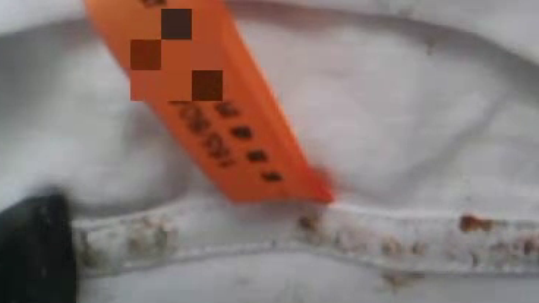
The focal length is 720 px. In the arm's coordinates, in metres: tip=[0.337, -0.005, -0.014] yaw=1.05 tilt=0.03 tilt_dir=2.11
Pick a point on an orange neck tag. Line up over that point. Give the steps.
Orange neck tag: at (201, 76)
Spot straight below the gripper: (361, 231)
Error right in the image ≈ -0.023 m
Error up in the image ≈ 0.033 m
Image right, in the arm's axes = (cos(yaw), sin(yaw)) = (cos(1.05), sin(1.05)) = (0.498, 0.867)
Image up, in the arm's axes = (-sin(yaw), cos(yaw)) = (-0.867, 0.498)
Move = error right · image right + error up · image up = -0.023 · (0.498, 0.867) + 0.033 · (-0.867, 0.498) = (-0.040, -0.004) m
New position = tip + move = (0.337, -0.005) + (-0.040, -0.004) = (0.297, -0.009) m
Distance to move = √((-0.040)² + (-0.004)²) = 0.040 m
Lined up before moving (within 0.02 m)? 0.040 ≥ 0.02, so no
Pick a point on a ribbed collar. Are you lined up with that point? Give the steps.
Ribbed collar: at (384, 252)
Spot straight below the gripper: (361, 231)
Error right in the image ≈ 0.005 m
Error up in the image ≈ -0.004 m
Image right, in the arm's axes = (cos(yaw), sin(yaw)) = (cos(1.05), sin(1.05)) = (0.498, 0.867)
Image up, in the arm's axes = (-sin(yaw), cos(yaw)) = (-0.867, 0.498)
Move = error right · image right + error up · image up = 0.005 · (0.498, 0.867) + (-0.004) · (-0.867, 0.498) = (0.006, 0.002) m
New position = tip + move = (0.337, -0.005) + (0.006, 0.002) = (0.343, -0.003) m
Distance to move = √(0.006² + 0.002²) = 0.006 m
Lined up (within 0.02 m)? 0.006 < 0.02, so yes
